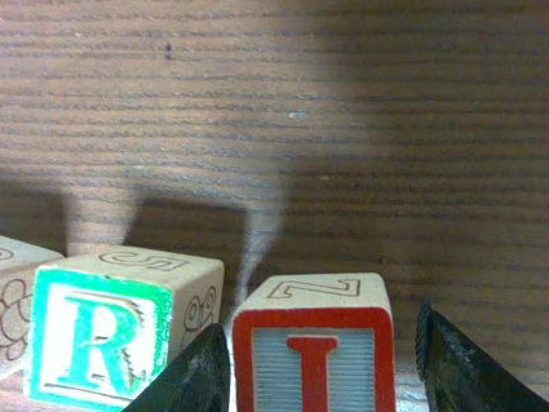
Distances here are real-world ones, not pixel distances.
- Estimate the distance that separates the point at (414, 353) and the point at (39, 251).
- 0.100 m.
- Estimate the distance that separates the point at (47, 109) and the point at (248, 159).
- 0.059 m.
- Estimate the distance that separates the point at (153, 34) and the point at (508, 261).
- 0.109 m.
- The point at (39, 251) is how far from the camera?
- 0.119 m.
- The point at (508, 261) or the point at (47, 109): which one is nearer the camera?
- The point at (508, 261).
